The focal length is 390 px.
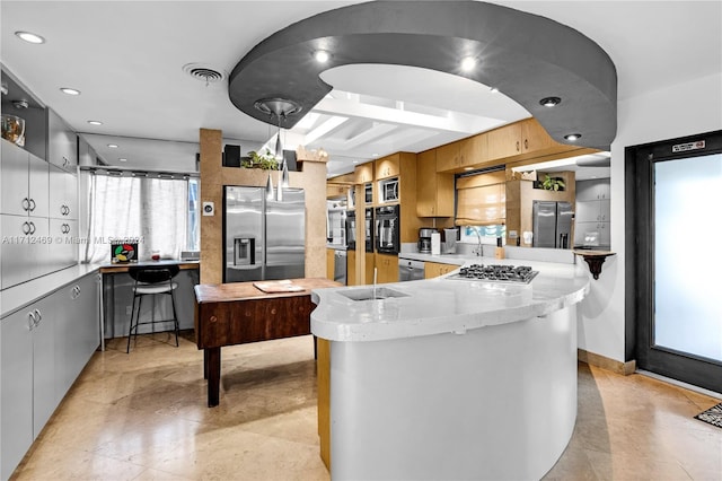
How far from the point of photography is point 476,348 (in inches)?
68.6

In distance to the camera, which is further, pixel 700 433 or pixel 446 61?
pixel 700 433

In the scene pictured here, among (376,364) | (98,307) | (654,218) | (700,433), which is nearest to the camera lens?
(376,364)

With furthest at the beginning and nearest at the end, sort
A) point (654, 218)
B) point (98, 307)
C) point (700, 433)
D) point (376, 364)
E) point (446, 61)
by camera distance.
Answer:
point (98, 307) → point (654, 218) → point (700, 433) → point (446, 61) → point (376, 364)

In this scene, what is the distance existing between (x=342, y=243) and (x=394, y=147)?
11.3 feet

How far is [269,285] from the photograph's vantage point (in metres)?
3.44

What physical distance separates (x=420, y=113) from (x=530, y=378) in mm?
3422

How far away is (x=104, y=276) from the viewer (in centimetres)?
455

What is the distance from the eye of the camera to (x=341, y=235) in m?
9.02

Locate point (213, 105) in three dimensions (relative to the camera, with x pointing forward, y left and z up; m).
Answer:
(3.61, 1.38, 1.26)

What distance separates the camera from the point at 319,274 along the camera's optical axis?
524 cm

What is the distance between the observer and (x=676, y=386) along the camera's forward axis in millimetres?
3248

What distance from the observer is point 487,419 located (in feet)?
5.81

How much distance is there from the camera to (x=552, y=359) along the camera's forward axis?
7.04 feet

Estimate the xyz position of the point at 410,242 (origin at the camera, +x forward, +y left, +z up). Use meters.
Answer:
(6.17, -0.78, -0.03)

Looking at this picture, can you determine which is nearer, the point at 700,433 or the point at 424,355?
the point at 424,355

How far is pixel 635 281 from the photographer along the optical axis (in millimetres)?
3594

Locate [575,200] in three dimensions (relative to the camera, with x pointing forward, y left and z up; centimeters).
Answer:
(405, -226, 42)

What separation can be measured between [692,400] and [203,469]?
3.54m

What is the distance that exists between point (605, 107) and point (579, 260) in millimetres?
1765

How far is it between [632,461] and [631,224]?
2.16m

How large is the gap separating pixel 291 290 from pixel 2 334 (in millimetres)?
1740

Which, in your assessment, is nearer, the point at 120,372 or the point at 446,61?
the point at 446,61
